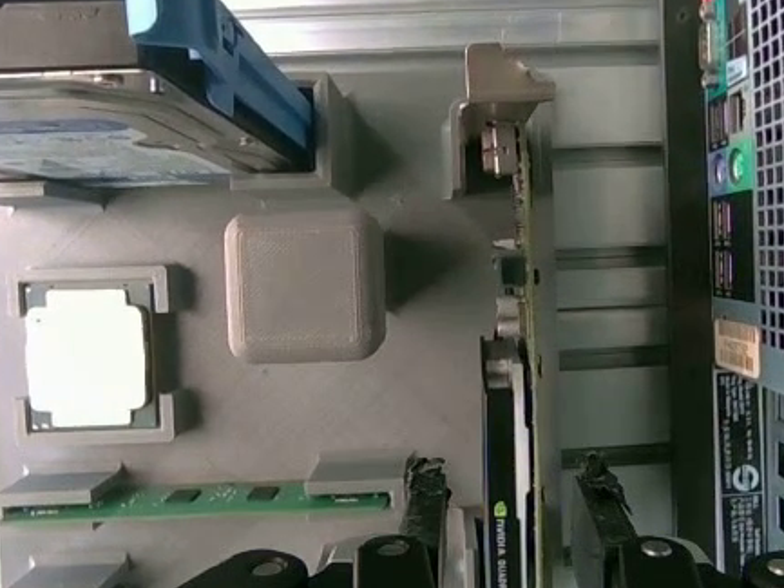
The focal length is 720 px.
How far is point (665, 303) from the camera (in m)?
0.282
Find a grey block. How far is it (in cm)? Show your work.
Pixel: (305, 268)
Edges: (228, 287), (385, 280)
Apparent span = √((385 - 228)² + (287 - 280)²) = 157 px
Real span ≈ 3.0 cm
Distance = focal length × real span / apparent span = 720 × 3.0 / 157 = 13.8 cm
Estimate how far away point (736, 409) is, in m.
0.267
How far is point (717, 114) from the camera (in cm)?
25.1
